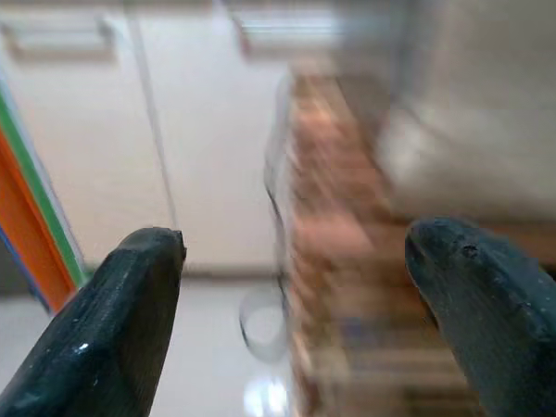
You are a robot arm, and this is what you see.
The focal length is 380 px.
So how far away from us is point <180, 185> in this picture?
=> 35.1in.
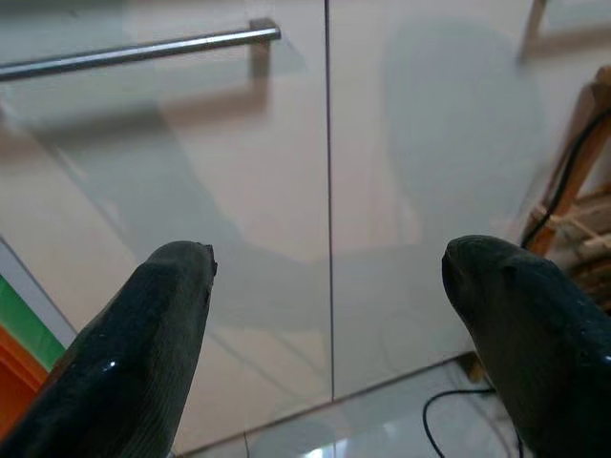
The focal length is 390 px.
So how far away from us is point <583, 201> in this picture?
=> 18.3in.
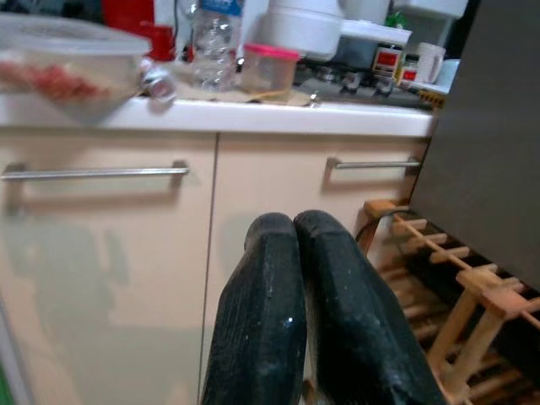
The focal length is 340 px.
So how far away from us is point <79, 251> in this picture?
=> 18.9in.
